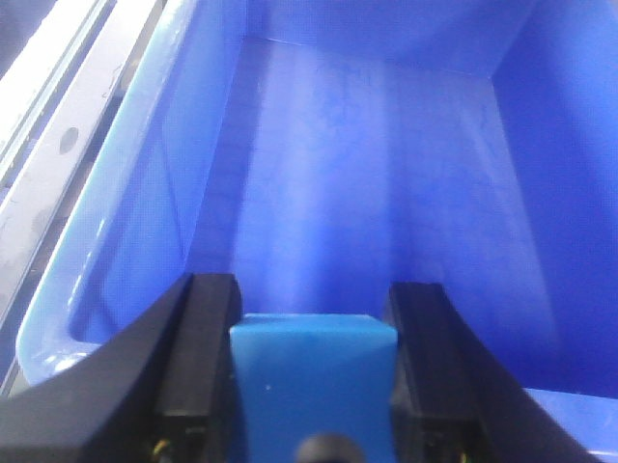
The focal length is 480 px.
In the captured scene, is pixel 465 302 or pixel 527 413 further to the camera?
pixel 465 302

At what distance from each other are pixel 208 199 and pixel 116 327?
0.205 m

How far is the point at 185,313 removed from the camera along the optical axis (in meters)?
0.099

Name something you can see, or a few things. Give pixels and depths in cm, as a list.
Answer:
- small matte bright blue cube (314, 387): 9.3 cm

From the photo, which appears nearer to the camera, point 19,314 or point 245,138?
point 19,314

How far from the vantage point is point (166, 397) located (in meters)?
0.076

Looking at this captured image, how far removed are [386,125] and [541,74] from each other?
0.157 m

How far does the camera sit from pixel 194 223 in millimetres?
392

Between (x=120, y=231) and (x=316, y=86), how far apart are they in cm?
36.2

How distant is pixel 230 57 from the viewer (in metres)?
0.480

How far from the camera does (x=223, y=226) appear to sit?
404 millimetres

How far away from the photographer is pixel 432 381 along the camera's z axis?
0.262ft

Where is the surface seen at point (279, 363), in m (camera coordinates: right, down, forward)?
(-0.004, 0.030, 0.093)

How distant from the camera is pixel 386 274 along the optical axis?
400 mm

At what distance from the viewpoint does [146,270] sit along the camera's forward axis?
267 mm

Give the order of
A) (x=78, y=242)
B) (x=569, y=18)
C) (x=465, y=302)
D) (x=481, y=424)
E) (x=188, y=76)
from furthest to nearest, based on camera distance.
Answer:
(x=569, y=18) > (x=465, y=302) > (x=188, y=76) > (x=78, y=242) > (x=481, y=424)

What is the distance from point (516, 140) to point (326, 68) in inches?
8.69

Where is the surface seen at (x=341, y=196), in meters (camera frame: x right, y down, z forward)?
(0.040, -0.012, 0.443)
